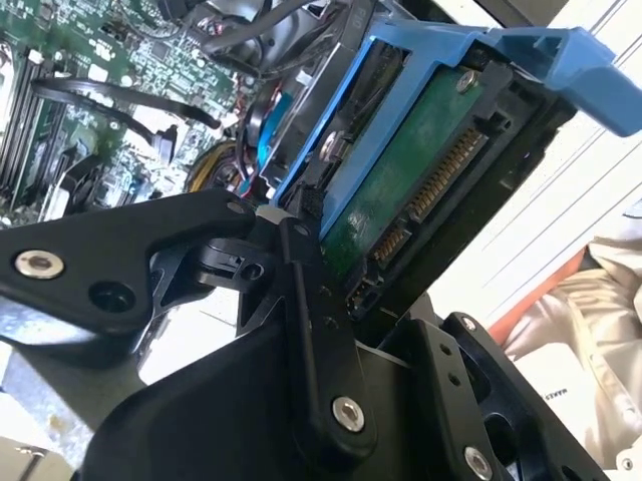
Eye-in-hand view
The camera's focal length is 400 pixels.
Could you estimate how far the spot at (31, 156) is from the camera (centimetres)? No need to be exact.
Roughly 34 cm from the viewpoint.
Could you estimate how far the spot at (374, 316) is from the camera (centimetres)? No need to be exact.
Roughly 11 cm from the viewpoint.
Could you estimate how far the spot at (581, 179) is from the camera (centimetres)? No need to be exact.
Roughly 40 cm from the viewpoint.
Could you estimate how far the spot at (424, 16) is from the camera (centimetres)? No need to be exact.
Roughly 19 cm from the viewpoint.
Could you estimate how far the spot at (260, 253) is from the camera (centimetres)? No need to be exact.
Roughly 10 cm from the viewpoint.
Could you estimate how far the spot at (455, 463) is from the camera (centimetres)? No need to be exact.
Roughly 7 cm from the viewpoint.
